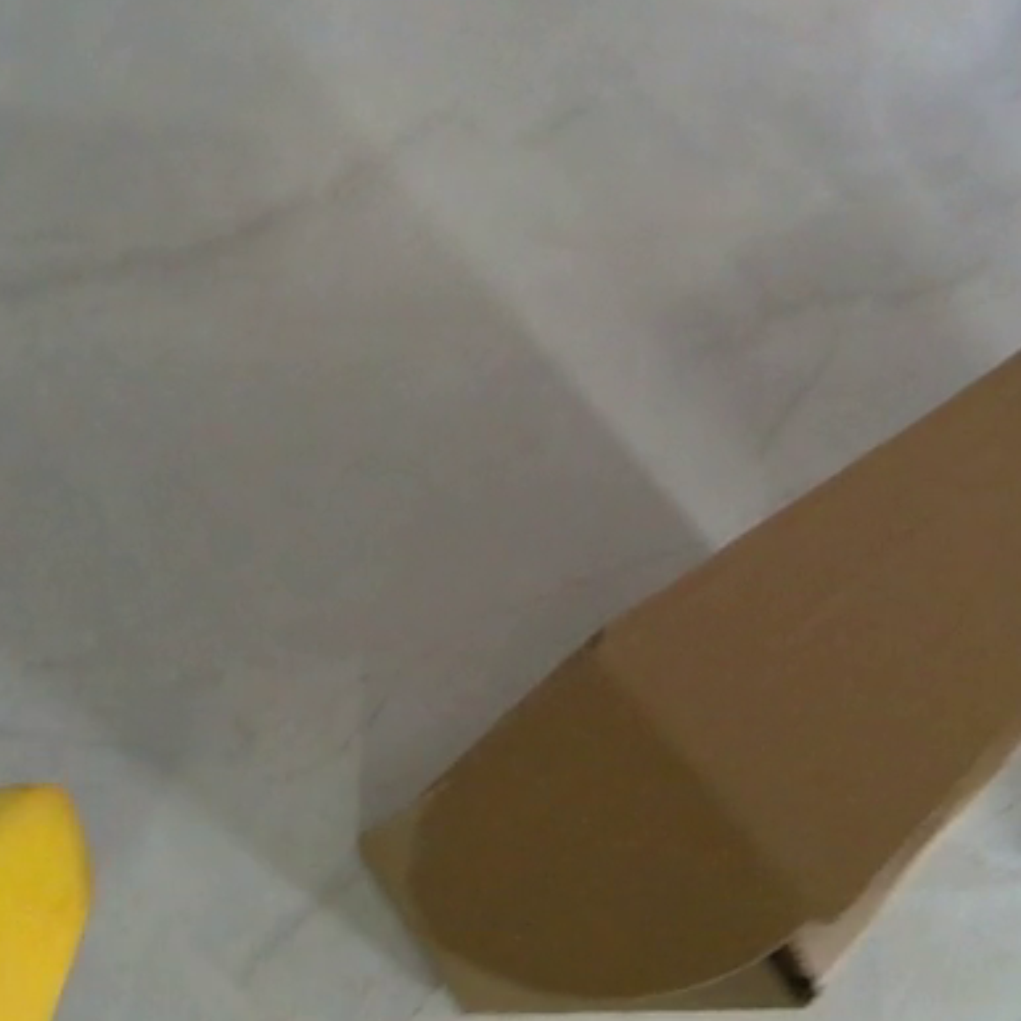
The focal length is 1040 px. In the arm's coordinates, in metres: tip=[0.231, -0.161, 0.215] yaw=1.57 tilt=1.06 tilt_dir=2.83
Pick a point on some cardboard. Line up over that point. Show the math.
Cardboard: at (694, 816)
Spot straight below the gripper: (214, 969)
Error right in the picture ≈ 0.033 m
Error up in the picture ≈ 0.011 m
Picture right, in the arm's axes = (cos(yaw), sin(yaw)) = (cos(1.57), sin(1.57)) = (0.001, 1.000)
Picture up, in the arm's axes = (-sin(yaw), cos(yaw)) = (-1.000, 0.001)
Move = error right × picture right + error up × picture up = 0.033 × (0.001, 1.000) + 0.011 × (-1.000, 0.001) = (-0.011, 0.033) m
Target = tip + move = (0.231, -0.161) + (-0.011, 0.033) = (0.220, -0.128) m
Length of the move = √((-0.011)² + 0.033²) = 0.035 m
Lined up before moving (within 0.02 m)? 0.035 ≥ 0.02, so no
